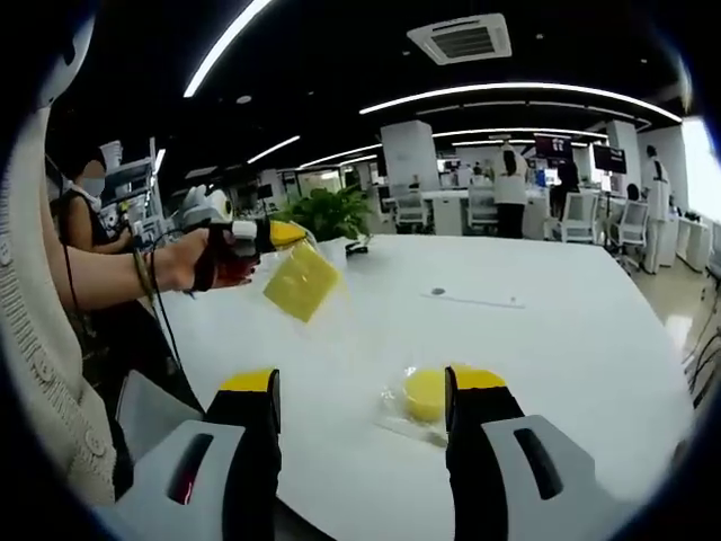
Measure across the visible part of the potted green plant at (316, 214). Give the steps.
Real size ~ 38.1 cm
Edges: (274, 217), (371, 212)
Size in pixels = sqrt((371 - 274)**2 + (217 - 212)**2) = 97 px
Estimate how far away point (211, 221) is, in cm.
26.3
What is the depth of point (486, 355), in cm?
37.6
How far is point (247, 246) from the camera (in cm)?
28.3
